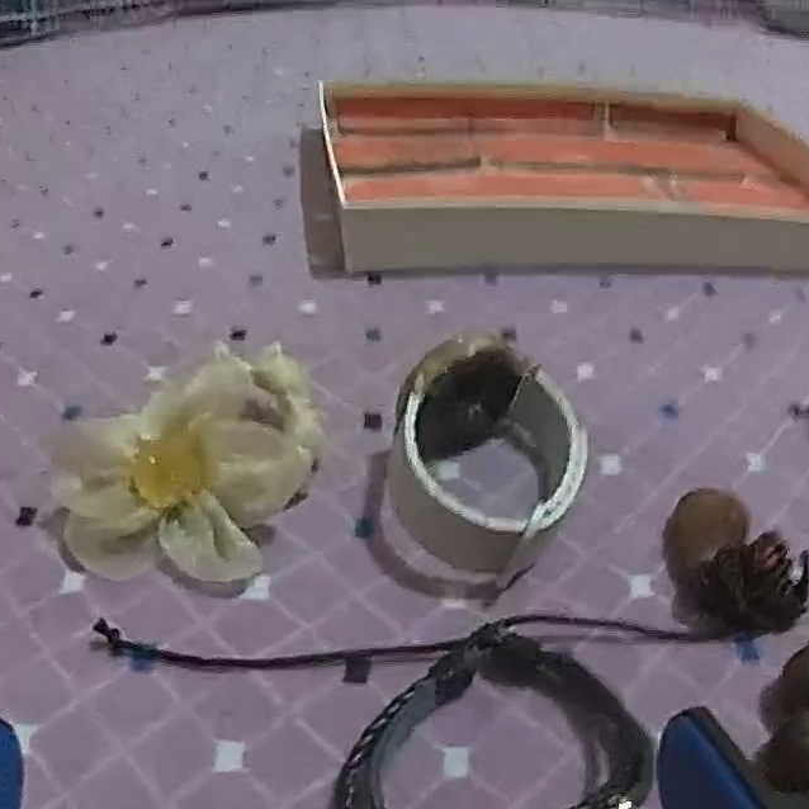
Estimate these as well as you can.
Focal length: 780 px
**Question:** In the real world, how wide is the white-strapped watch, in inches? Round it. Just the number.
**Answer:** 2

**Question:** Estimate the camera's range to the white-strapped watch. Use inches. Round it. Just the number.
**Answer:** 9

